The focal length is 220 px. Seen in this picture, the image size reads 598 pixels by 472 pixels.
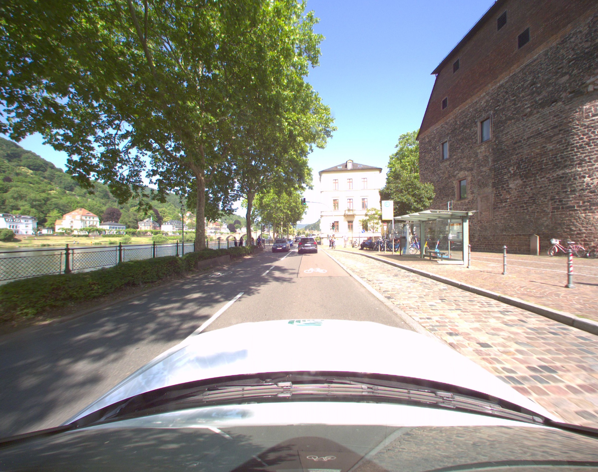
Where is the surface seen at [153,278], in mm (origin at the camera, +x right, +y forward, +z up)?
(-5507, 8218, -1596)

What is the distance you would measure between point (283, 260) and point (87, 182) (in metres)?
11.7

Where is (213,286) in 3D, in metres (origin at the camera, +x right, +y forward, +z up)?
(-2.98, 7.41, -1.69)

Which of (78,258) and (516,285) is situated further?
(78,258)

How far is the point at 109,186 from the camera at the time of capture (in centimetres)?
1329

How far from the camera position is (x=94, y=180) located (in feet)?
43.0

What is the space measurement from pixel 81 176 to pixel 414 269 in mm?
17275

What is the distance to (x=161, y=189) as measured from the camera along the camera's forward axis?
15104 millimetres

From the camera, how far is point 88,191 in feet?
41.3

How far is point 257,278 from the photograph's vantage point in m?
8.36

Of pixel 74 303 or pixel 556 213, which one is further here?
pixel 556 213

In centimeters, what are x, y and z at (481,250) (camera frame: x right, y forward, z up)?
(1591, 1997, -137)

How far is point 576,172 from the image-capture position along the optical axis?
13598mm

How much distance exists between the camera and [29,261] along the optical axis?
7.80 meters

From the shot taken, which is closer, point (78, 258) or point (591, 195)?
point (78, 258)

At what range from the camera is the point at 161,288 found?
7732 millimetres

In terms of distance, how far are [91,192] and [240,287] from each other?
12.4 meters

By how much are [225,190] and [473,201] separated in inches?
908

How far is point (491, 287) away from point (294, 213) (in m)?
42.5

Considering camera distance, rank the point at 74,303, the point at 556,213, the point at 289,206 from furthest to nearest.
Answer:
the point at 289,206, the point at 556,213, the point at 74,303

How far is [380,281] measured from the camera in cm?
715

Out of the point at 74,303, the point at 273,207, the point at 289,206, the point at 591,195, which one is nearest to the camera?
the point at 74,303

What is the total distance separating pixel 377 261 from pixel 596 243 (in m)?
12.9
